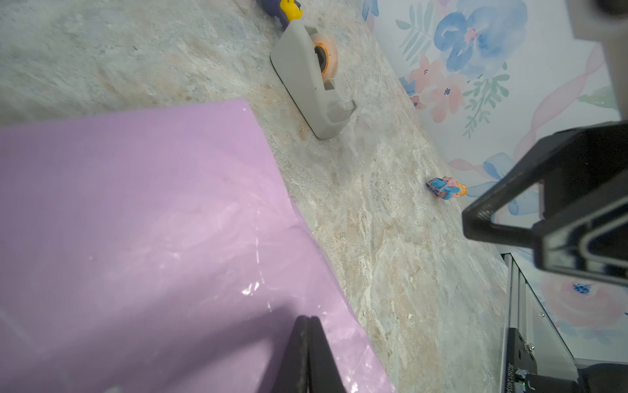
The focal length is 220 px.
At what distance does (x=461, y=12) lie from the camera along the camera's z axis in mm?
453

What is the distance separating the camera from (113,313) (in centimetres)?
6.2

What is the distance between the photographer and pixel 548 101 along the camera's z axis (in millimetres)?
418

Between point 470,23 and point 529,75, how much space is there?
150mm

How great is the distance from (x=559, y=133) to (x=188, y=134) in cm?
19.7

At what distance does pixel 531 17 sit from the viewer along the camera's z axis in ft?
1.306

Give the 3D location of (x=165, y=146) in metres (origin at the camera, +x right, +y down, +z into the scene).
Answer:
(-0.046, -0.016, 0.071)

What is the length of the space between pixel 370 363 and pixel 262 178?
95 mm

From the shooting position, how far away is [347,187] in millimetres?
274

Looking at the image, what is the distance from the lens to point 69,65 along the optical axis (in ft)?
0.491

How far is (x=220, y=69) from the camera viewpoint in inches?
8.78

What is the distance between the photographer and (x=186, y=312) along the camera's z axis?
7.2cm

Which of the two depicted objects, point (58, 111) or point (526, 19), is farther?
point (526, 19)

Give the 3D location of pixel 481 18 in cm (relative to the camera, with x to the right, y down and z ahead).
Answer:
(34.4, -33.9, 43.8)

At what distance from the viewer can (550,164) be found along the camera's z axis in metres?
0.119

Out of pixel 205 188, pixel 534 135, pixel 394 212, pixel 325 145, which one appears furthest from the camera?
pixel 534 135

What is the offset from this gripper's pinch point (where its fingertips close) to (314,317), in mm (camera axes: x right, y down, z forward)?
(3, -6, -4)

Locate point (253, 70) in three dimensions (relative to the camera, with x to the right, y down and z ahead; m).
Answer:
(-0.062, -0.138, 0.250)

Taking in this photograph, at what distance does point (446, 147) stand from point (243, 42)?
0.516 meters

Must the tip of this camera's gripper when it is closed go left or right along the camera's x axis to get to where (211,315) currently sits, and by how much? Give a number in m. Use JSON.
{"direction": "left", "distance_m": 0.033}

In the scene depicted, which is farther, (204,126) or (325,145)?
(325,145)

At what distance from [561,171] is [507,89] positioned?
0.467 meters

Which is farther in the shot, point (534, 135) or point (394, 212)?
point (534, 135)

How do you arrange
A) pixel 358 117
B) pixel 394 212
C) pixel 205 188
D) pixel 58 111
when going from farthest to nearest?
pixel 358 117 > pixel 394 212 > pixel 58 111 > pixel 205 188

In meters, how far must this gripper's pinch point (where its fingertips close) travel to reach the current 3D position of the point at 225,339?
0.033

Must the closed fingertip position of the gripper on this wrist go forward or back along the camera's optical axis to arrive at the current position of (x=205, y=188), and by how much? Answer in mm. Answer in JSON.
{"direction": "back", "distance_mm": 17}

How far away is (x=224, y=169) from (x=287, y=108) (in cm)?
19.9
